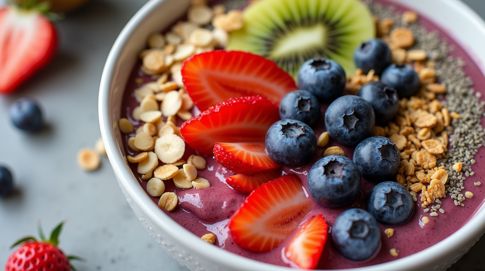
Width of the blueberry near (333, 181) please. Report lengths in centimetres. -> 1.5 centimetres
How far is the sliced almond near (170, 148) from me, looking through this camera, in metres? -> 0.193 metres
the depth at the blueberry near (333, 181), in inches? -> 6.8 inches
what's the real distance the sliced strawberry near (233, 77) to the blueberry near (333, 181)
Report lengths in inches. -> 2.0 inches
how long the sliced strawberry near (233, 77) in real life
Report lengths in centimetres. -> 3.5 centimetres
